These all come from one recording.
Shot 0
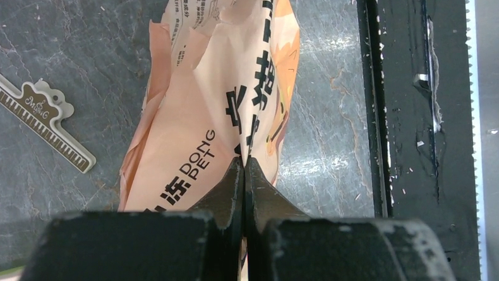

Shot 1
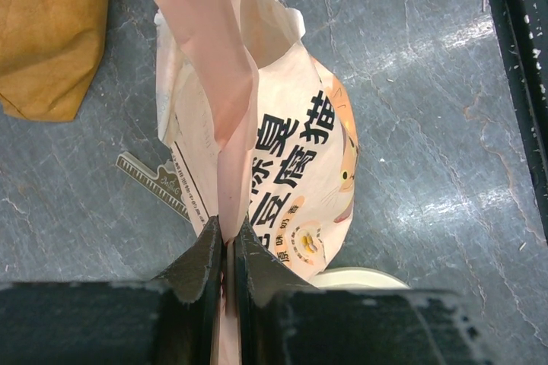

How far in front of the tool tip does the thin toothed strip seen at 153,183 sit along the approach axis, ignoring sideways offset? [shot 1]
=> Approximately 6.6 inches.
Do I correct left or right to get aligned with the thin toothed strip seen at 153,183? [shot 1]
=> Left.
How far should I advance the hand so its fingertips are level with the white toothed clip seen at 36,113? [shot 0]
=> Approximately 4.1 inches.
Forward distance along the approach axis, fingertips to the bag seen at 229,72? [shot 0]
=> Approximately 1.1 inches.
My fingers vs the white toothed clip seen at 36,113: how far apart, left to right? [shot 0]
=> Left: 8.2 inches.
